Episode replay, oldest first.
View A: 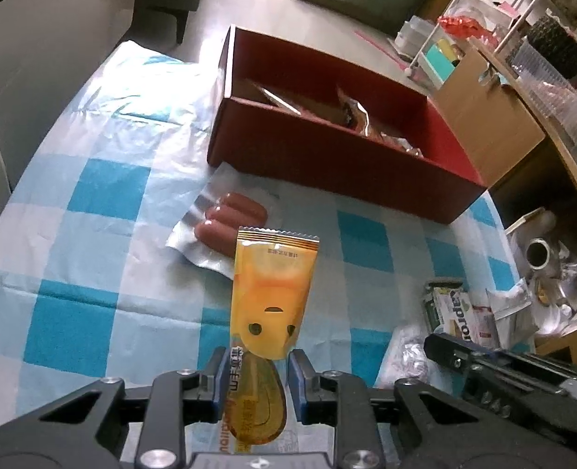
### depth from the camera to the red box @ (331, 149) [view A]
About 27.9 cm

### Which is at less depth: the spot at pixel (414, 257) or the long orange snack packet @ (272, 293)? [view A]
The long orange snack packet @ (272, 293)

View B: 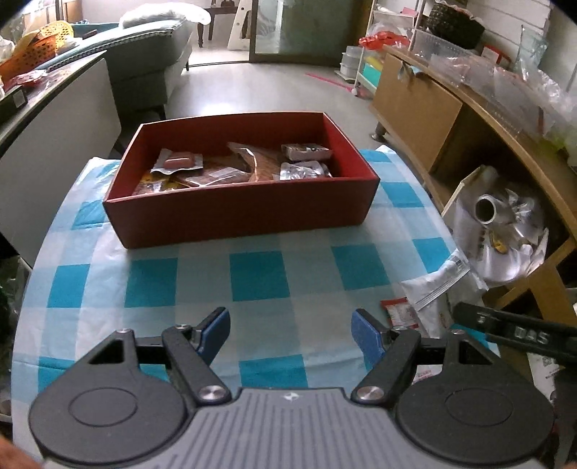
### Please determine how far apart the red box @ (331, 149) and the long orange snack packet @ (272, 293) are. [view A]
About 16.3 cm

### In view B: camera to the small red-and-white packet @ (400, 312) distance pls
About 24.6 cm

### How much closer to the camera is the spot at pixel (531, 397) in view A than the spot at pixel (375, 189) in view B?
14.6 cm

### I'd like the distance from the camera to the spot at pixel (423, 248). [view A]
About 33.4 cm

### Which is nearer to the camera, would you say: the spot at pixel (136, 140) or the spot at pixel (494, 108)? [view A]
The spot at pixel (136, 140)

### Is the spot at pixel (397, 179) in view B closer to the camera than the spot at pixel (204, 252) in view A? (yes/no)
No

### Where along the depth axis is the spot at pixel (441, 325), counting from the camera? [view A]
About 26.7 cm

